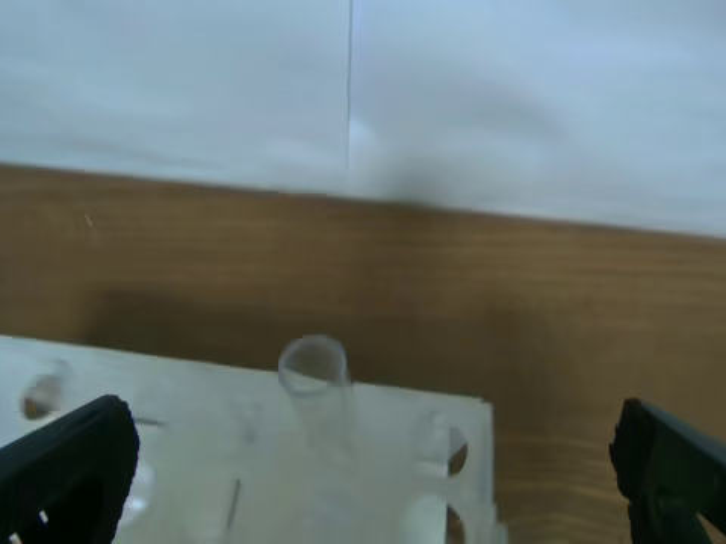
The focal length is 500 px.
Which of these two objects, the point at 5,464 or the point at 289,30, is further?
the point at 289,30

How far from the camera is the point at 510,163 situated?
0.283m

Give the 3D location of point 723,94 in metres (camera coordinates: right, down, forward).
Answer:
(0.173, -0.085, 0.232)

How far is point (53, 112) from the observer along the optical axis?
0.280 m

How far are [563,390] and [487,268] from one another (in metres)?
0.080

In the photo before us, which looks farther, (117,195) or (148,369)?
(117,195)

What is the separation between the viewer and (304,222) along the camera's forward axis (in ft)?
0.994

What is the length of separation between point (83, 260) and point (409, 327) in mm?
188

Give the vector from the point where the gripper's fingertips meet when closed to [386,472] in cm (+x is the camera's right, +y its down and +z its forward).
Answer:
(0.5, 2.8, 4.6)

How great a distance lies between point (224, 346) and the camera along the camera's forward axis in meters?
0.258

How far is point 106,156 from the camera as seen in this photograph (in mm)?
306

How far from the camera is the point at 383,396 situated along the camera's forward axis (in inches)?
6.10

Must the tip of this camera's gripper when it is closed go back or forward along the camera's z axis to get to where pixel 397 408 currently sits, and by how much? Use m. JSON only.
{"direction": "forward", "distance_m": 0.054}

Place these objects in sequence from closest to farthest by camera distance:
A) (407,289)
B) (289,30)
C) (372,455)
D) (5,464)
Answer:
(5,464)
(372,455)
(289,30)
(407,289)

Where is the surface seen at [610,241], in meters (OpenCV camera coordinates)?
(0.155, -0.019, 0.306)

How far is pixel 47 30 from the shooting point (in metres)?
0.237

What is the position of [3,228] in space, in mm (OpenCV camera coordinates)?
(-210, -25, 292)

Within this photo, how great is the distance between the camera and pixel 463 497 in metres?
0.143

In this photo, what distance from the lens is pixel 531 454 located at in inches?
9.28

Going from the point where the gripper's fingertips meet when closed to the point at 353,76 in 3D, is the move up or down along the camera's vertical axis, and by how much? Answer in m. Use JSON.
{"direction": "up", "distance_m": 0.128}

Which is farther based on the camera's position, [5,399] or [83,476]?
[5,399]

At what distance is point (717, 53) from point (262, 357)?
255mm

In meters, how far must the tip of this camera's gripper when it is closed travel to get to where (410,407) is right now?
0.057

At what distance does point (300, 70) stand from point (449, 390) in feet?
0.578

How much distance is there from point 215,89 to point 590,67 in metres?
0.184

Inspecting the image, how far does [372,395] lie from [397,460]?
0.021 meters

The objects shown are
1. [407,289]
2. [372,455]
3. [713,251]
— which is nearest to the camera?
[372,455]
